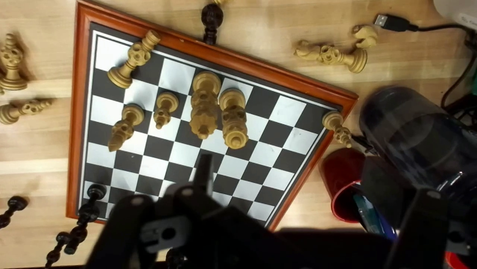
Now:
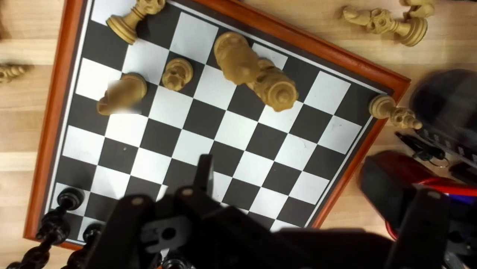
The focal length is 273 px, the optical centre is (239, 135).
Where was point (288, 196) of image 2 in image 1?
[262, 185]
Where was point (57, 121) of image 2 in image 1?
[80, 139]
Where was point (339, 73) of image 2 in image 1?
[296, 96]
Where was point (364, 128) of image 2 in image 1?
[319, 135]
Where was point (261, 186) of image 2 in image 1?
[240, 178]
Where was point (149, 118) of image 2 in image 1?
[148, 135]
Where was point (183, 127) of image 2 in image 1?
[175, 140]
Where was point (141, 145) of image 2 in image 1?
[144, 154]
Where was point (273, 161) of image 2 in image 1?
[248, 161]
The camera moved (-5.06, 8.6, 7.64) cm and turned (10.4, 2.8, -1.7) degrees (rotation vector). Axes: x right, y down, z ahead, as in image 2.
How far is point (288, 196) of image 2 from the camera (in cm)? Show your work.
In image 1: (262, 185)
Lens distortion: small
Corrected for the turn = (262, 185) rotated by (-10.4, -2.8, 1.7) degrees = (247, 239)
Shift in y = 239 - 196 = 43 px
Pixels from centre = 239 - 135 = 104 px
Depth = (focal length · move down - pixels from centre · move ahead) / shift = (273 · 8.6 - 104 · 7.64) / 43 = (2347.8 - 794.56) / 43 = 1553.24 / 43 = 36.1 cm
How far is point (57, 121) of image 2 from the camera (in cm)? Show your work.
In image 1: (80, 139)
Lens distortion: small
Corrected for the turn = (80, 139) rotated by (-10.4, -2.8, 1.7) degrees = (58, 185)
Shift in y = 185 - 121 = 64 px
Pixels from centre = 185 - 135 = 50 px
Depth = (focal length · move down - pixels from centre · move ahead) / shift = (273 · 8.6 - 50 · 7.64) / 64 = (2347.8 - 382) / 64 = 1965.8 / 64 = 30.7 cm
